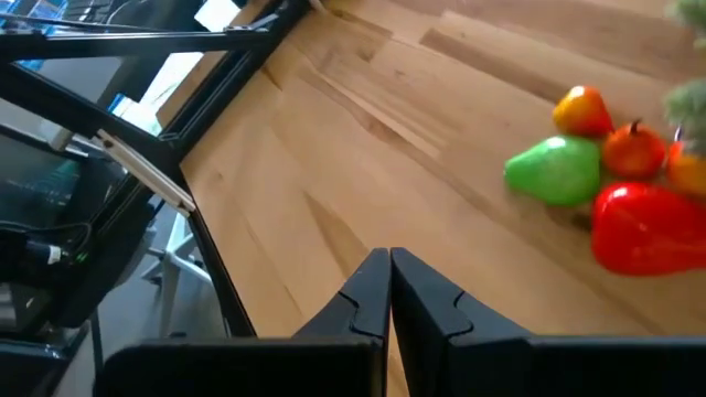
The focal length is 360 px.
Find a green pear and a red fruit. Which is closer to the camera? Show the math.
Green pear: pixel (553, 172), depth ~ 22.9 cm
Red fruit: pixel (648, 238), depth ~ 19.0 cm
Depths: 19.0 < 22.9
Closer to the camera: red fruit
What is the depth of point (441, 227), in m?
0.275
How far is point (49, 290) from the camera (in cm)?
52.7
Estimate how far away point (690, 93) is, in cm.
15.0
